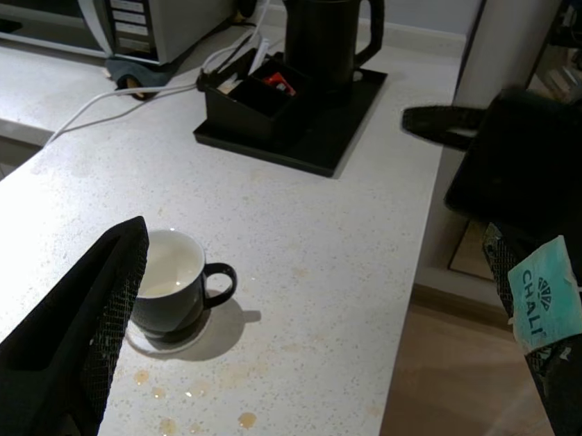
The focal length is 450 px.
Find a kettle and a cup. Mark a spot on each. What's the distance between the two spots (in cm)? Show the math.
Kettle: pixel (311, 23), depth ≈ 71.1 cm
Cup: pixel (172, 300), depth ≈ 41.7 cm
Offset in the image plane ≈ 43.7 cm
Depth offset = 71.1 - 41.7 = 29.4 cm
Distance = sqrt(offset in the image plane^2 + depth offset^2) = sqrt(43.7^2 + 29.4^2) = 52.7 cm
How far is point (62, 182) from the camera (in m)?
0.655
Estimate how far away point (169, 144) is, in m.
0.731
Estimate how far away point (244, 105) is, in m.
0.723
